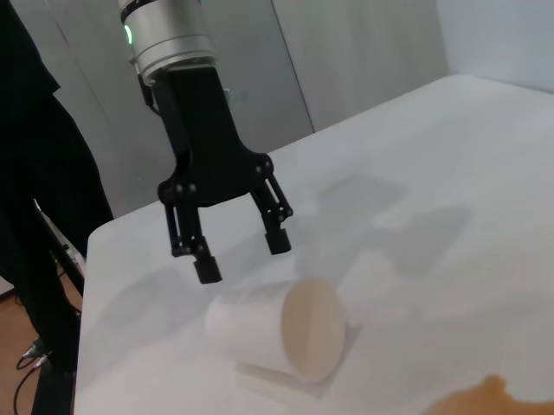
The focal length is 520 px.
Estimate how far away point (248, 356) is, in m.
0.37
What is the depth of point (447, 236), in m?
0.47
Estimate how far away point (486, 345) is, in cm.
35.5
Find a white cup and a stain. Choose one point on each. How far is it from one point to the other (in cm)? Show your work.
White cup: at (286, 328), depth ≈ 34.3 cm
Stain: at (487, 398), depth ≈ 32.0 cm
Offset in the image plane ≈ 12.7 cm
Depth offset = 34.3 - 32.0 = 2.3 cm
Total distance = √(offset in the image plane² + depth offset²) = √(12.7² + 2.3²) = 12.9 cm
